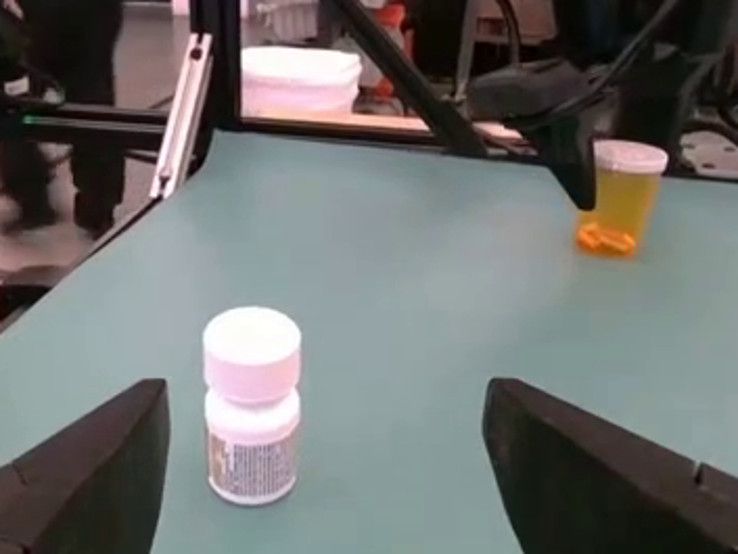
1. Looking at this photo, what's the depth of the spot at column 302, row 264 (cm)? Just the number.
42.1
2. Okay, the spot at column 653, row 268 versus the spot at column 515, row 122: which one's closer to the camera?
spot at column 515, row 122
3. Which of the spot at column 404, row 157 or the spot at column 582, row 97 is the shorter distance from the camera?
spot at column 582, row 97
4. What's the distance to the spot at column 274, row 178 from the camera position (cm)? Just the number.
54.8
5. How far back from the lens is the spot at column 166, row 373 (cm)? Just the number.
31.0
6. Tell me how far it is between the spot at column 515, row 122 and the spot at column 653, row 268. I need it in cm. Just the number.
13.8
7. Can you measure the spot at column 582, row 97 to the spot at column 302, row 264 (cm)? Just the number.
18.1
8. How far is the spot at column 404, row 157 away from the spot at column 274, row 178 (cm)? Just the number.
12.1
